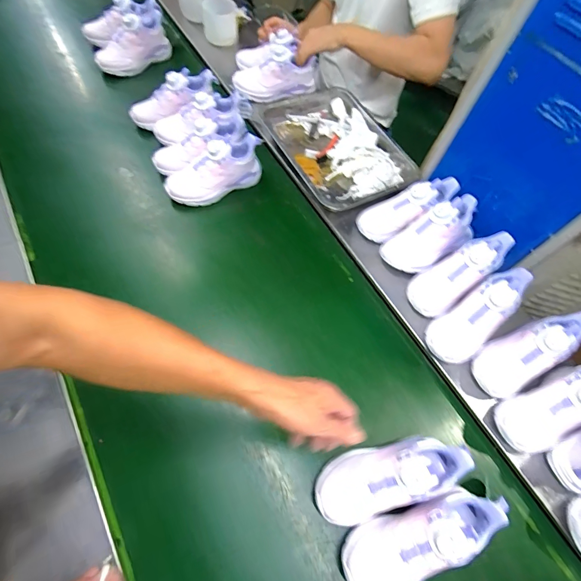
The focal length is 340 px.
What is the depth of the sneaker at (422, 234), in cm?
66.9
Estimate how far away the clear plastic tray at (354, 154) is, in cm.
82.2
